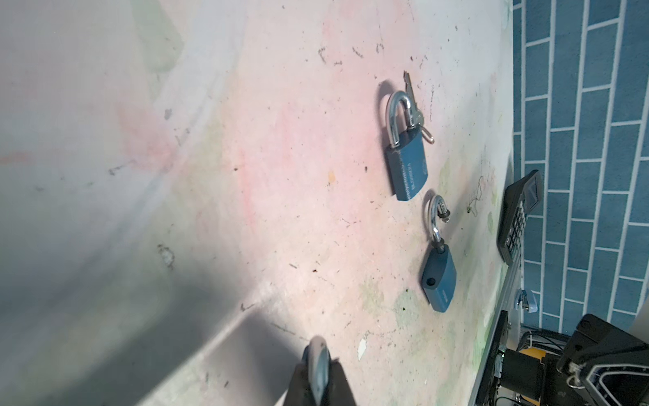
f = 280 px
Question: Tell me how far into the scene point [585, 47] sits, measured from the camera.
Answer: In camera coordinates, point [585, 47] has a depth of 0.493 m.

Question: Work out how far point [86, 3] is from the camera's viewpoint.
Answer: The distance between the lens and point [86, 3] is 0.071 m.

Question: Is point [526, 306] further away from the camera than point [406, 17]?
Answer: Yep.

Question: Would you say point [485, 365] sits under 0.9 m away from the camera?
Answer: Yep.

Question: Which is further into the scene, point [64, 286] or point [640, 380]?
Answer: Of point [64, 286] and point [640, 380], the one with the larger depth is point [640, 380].

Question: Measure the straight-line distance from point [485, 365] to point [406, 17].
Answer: The distance from point [485, 365] to point [406, 17] is 0.518 m.

